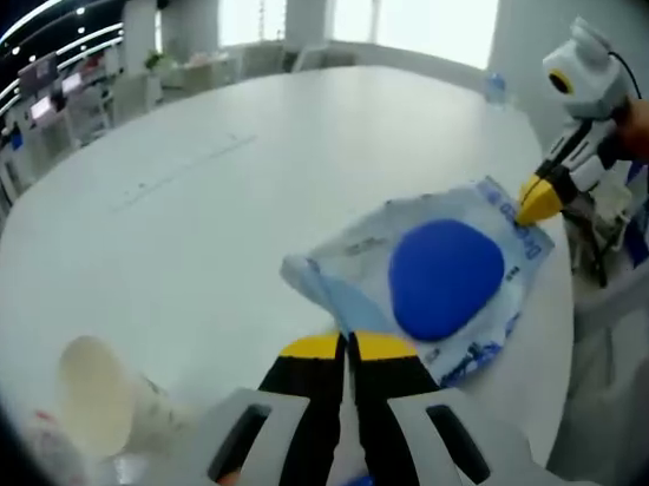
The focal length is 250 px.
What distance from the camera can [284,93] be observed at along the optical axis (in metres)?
0.696

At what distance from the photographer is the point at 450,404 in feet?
0.175

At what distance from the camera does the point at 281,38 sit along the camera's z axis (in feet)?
7.684

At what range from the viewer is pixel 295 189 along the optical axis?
312 mm

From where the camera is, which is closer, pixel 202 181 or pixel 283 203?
pixel 283 203

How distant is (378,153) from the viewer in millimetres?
392

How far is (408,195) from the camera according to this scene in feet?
1.013

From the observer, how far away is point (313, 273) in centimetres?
13.8

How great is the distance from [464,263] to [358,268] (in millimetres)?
80

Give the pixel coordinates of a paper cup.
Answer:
(97, 396)

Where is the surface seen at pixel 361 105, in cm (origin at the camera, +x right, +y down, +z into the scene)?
(9.8, -37.8, 61.1)

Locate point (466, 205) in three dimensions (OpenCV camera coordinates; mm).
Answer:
(121, -30, 187)

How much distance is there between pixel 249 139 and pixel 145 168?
0.690 ft

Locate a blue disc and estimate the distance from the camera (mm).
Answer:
[443, 278], 151 mm

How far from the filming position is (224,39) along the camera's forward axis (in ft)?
9.278

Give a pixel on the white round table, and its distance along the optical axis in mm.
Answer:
(253, 184), 318 mm

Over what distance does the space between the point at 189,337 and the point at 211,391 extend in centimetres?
4.8

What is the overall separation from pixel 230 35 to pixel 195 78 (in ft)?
4.268

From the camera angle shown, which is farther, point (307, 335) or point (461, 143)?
point (461, 143)

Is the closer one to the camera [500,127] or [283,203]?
[283,203]
